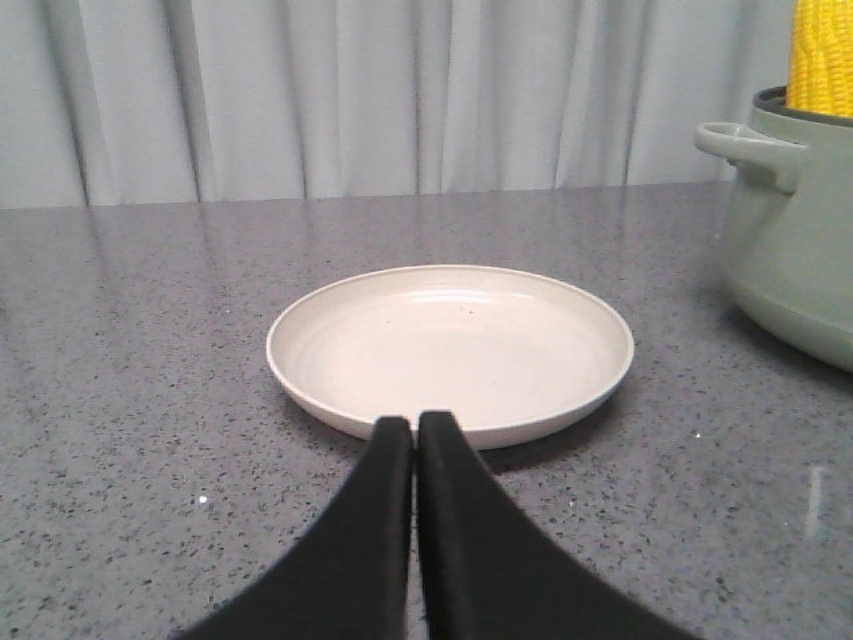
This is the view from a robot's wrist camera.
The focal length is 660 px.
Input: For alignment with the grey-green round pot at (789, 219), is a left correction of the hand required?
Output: no
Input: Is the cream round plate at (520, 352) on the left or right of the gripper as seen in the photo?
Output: right
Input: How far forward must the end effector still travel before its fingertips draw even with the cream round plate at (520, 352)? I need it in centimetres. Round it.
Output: 24 cm
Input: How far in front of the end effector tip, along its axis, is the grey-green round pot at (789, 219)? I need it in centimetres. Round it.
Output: 23 cm
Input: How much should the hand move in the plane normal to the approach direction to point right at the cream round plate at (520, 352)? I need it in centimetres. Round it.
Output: right 7 cm; down 10 cm
